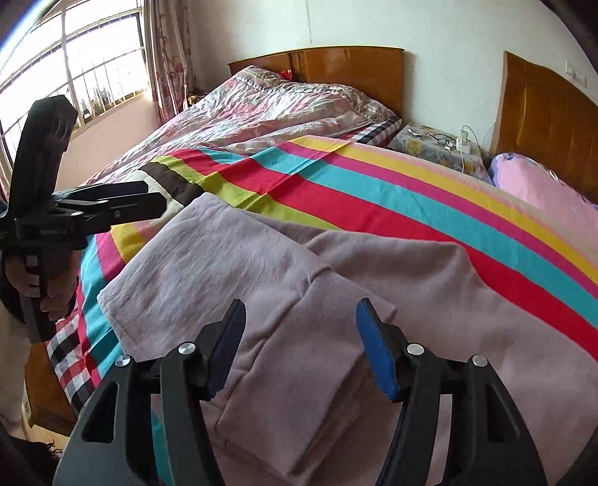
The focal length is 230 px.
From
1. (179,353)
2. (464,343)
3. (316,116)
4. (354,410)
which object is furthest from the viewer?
(316,116)

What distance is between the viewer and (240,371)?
0.129m

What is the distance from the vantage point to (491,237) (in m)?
0.228

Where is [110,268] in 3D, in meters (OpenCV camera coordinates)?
(-0.280, 0.031, 0.253)

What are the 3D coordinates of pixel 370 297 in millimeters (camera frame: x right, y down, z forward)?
(48, 35, 152)

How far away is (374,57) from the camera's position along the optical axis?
0.977 metres

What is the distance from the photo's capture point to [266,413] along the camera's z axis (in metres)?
0.109

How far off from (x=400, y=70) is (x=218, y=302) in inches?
57.85

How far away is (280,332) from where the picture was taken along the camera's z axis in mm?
142

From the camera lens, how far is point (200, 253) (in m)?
0.220

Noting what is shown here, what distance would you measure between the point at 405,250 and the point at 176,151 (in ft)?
1.930

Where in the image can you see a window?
(67, 67)

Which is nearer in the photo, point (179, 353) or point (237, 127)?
point (179, 353)

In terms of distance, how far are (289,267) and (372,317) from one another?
3.78 inches

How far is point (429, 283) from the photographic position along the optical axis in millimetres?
189

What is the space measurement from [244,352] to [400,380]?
0.348 ft

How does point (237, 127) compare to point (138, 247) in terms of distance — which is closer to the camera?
point (138, 247)

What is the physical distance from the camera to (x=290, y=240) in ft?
0.674

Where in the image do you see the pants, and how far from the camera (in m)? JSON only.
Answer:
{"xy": [231, 261], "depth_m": 0.208}

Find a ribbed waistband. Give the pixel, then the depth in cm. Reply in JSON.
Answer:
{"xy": [317, 336], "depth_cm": 13.8}
